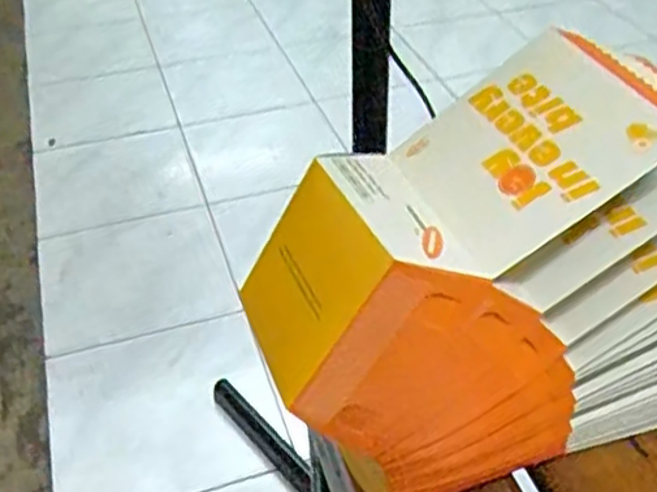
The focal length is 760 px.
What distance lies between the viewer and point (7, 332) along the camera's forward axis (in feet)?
3.752

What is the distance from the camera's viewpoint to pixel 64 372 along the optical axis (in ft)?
3.554

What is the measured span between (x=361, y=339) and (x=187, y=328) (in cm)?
87.8

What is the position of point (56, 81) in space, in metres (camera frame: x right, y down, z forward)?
(-0.582, -0.352, 1.672)

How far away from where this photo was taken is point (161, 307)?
1220 mm

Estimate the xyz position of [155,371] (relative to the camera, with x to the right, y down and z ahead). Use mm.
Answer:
(-247, 179, 1091)

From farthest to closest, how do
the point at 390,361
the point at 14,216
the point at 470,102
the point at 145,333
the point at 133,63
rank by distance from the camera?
the point at 133,63, the point at 14,216, the point at 145,333, the point at 470,102, the point at 390,361

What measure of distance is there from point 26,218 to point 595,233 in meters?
1.267

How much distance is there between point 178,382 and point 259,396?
0.115 metres

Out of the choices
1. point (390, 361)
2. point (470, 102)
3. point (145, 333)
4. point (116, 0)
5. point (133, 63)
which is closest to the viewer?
point (390, 361)

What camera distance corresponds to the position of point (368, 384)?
0.341m

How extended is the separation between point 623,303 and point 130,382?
0.842 m

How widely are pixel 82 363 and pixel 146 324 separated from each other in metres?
0.119

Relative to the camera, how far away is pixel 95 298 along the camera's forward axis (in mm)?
1240

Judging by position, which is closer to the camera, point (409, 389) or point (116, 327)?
point (409, 389)

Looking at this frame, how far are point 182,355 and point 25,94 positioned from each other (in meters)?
0.815

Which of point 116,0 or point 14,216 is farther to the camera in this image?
point 116,0

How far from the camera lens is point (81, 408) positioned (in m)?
1.040

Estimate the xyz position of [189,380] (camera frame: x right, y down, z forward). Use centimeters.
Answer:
(-19.6, 19.0, 107.8)

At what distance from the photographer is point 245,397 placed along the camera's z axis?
1.079m

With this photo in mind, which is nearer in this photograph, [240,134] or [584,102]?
[584,102]

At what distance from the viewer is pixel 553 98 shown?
371 millimetres

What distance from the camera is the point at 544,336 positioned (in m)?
0.353
